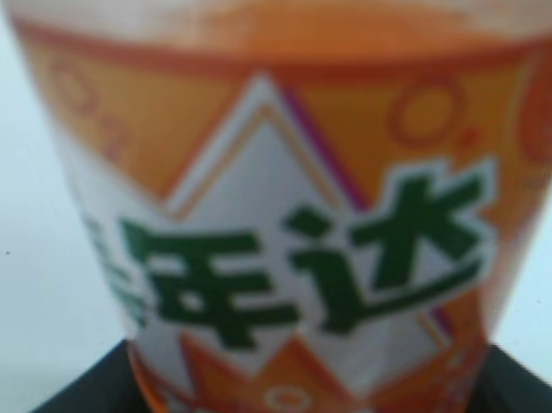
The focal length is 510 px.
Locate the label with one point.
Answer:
(291, 251)

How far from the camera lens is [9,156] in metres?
0.268

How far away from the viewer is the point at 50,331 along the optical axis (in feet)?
0.644

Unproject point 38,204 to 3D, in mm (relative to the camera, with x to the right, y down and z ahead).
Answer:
(-111, -1, 243)

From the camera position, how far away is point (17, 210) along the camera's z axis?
0.241 m

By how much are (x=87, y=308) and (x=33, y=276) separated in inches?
1.18

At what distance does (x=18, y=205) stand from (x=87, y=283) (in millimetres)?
63

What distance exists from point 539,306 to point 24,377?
192 mm

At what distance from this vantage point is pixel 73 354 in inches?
7.45

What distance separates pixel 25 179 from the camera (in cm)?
25.5

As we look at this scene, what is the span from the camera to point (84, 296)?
0.207 meters

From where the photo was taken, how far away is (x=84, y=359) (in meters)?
0.188

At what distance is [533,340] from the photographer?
0.624ft

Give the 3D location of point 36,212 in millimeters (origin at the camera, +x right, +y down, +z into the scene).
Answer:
(-110, 3, 239)
